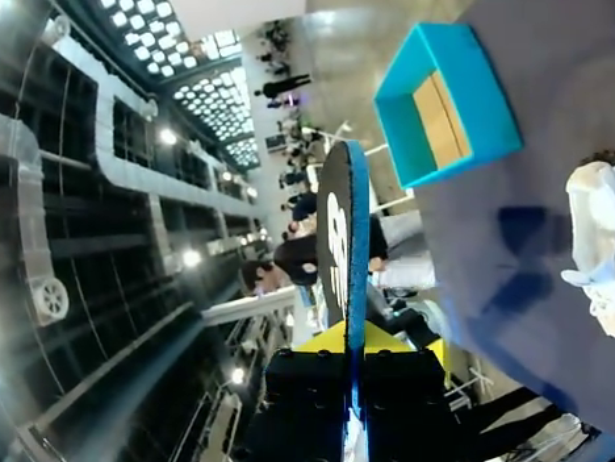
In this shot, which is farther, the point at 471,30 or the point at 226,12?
the point at 226,12

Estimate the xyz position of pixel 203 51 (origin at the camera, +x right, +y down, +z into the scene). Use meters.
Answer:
(-2.924, -4.487, 5.717)

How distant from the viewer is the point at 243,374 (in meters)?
6.662

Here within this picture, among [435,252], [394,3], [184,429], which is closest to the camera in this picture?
[435,252]

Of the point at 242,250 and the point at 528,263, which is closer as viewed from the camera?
the point at 528,263

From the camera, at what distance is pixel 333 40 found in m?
3.669

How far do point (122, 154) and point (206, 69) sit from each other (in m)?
3.245

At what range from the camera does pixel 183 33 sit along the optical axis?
4814mm

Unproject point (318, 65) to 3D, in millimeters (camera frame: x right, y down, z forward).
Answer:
(106, -3356, 4923)

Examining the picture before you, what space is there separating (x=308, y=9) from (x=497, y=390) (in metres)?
6.904

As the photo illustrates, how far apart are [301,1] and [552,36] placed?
611.6 cm

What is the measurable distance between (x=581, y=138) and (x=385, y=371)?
1.551 feet

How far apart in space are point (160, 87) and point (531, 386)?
857.8 centimetres

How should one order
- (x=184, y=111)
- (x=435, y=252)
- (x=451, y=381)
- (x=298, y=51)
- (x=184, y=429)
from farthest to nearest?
(x=184, y=111), (x=298, y=51), (x=184, y=429), (x=451, y=381), (x=435, y=252)

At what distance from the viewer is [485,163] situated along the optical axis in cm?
53.0

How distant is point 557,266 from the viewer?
0.371m

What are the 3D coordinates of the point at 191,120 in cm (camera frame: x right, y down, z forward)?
(-352.0, -312.3, 715.5)

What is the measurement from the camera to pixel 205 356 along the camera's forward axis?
5800 mm

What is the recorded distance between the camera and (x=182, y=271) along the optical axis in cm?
604.0

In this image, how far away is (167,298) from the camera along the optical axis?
210.89 inches

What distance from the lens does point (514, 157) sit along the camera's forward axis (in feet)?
1.407

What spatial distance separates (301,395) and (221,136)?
27.594 feet

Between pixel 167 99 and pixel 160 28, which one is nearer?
pixel 160 28
